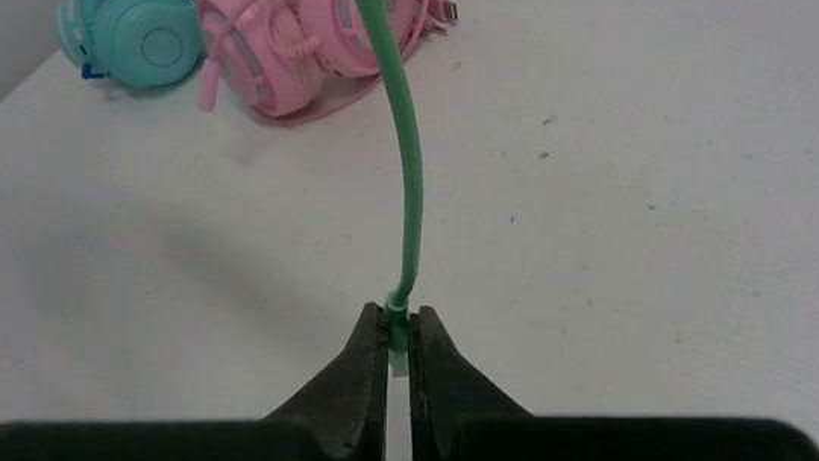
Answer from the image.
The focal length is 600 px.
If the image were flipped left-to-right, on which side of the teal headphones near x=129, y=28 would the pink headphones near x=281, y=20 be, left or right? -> left
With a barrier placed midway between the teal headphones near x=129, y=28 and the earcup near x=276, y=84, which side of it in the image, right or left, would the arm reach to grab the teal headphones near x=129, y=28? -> left
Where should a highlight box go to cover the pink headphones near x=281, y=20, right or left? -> left
